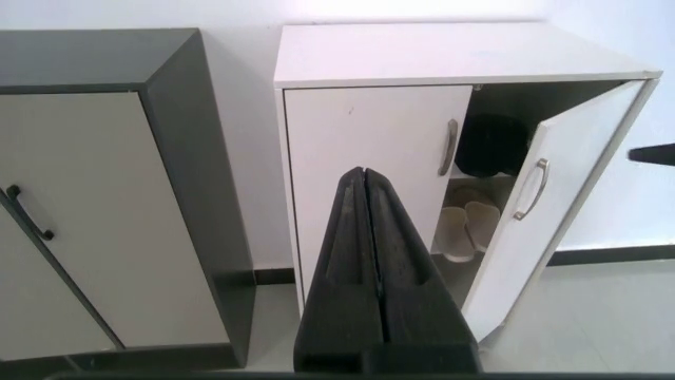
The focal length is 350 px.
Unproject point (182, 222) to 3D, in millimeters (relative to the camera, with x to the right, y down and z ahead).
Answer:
(-244, 44, 563)

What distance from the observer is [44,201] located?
0.526 metres

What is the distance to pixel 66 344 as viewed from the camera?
0.779 m

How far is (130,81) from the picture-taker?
43.1cm

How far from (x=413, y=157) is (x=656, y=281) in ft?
3.791

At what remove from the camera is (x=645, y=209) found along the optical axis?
1.072m

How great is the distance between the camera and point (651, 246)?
3.869 feet

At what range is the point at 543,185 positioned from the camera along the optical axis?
17.99 inches

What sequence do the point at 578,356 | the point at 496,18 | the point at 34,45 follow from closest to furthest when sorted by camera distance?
the point at 34,45 → the point at 496,18 → the point at 578,356

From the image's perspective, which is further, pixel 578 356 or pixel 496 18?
pixel 578 356

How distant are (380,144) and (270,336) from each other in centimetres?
74.1

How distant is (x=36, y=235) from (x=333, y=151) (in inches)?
19.90

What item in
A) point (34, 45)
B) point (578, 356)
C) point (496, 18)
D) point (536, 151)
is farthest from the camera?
point (578, 356)

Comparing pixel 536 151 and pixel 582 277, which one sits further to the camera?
pixel 582 277

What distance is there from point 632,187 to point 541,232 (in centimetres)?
66.4

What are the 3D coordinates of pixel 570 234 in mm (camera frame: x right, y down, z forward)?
(772, 131, 1125)

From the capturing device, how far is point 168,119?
490 millimetres

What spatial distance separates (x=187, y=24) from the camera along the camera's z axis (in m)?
0.642

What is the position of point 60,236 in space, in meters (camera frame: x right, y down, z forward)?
(-0.450, 0.070, 0.573)

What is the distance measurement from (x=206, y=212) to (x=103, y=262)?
0.194 metres

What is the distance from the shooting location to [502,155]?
0.655 metres

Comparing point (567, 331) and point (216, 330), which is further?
point (567, 331)

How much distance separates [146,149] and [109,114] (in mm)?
60
